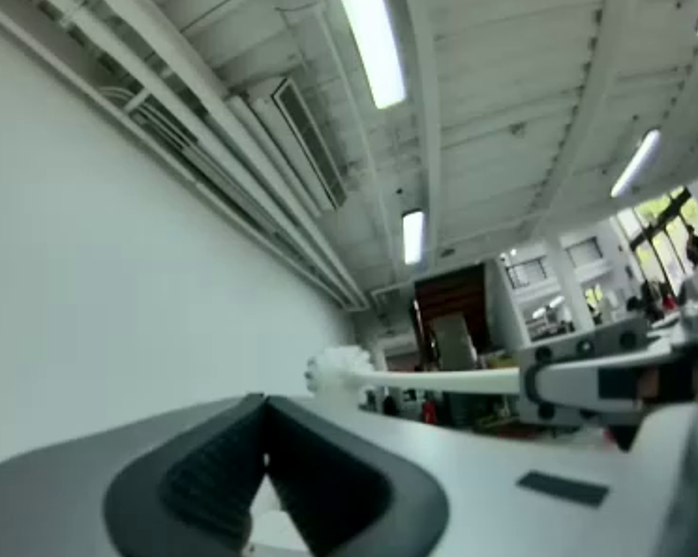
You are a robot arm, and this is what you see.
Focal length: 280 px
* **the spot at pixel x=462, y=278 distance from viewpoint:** 4.82 meters
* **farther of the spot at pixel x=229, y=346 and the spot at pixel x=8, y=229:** the spot at pixel x=229, y=346
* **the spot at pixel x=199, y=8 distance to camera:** 0.93 meters
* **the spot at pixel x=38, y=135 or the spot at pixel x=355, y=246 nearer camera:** the spot at pixel x=38, y=135
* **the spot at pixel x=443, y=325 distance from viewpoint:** 4.53 meters
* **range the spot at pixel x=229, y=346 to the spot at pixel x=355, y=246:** 2.32 meters
